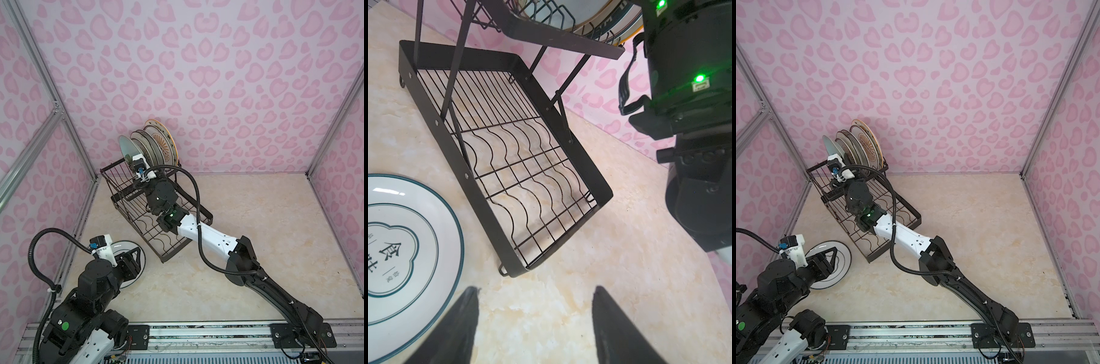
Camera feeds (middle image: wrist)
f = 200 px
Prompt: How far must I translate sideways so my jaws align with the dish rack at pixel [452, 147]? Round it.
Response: 12 cm to the left

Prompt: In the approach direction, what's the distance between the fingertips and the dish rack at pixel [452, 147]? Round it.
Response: 24 cm

